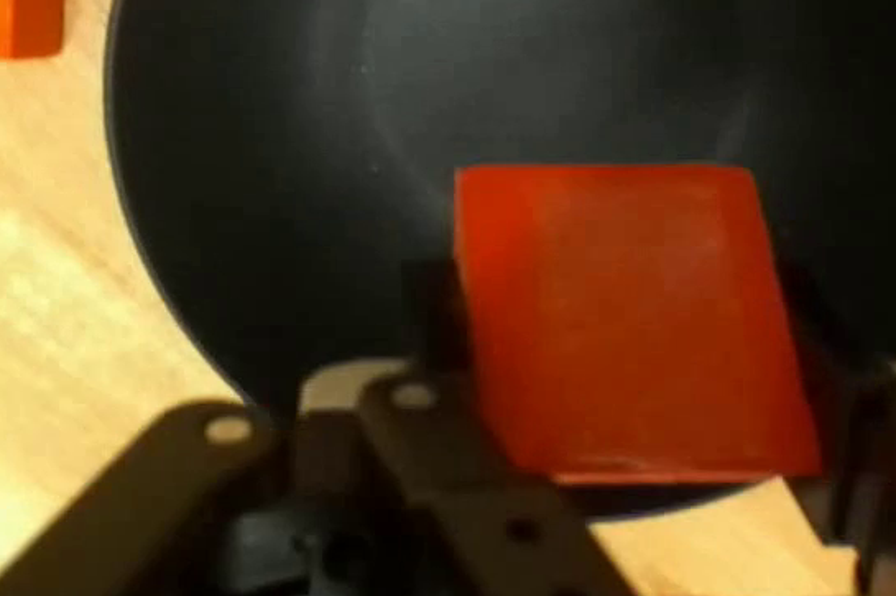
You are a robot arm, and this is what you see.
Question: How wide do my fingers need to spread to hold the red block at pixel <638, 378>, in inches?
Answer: 1.5 inches

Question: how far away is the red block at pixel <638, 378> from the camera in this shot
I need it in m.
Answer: 0.143 metres

